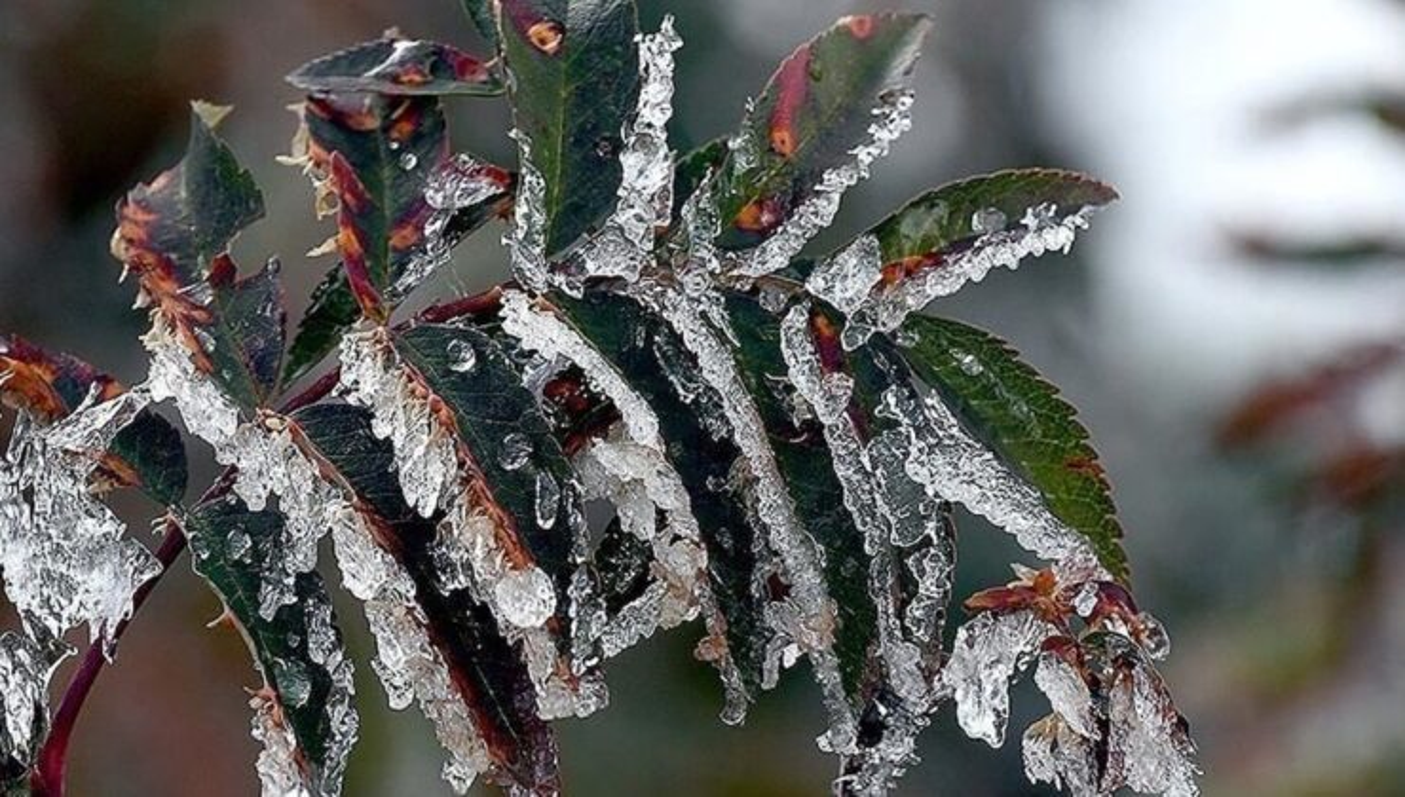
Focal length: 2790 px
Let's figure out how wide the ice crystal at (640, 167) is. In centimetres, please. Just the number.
0.5

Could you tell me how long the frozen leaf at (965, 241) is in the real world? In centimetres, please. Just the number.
2.7

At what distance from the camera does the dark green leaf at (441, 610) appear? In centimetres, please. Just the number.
25.8

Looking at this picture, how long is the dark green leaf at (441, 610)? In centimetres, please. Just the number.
4.1

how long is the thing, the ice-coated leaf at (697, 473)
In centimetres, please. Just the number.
3.9

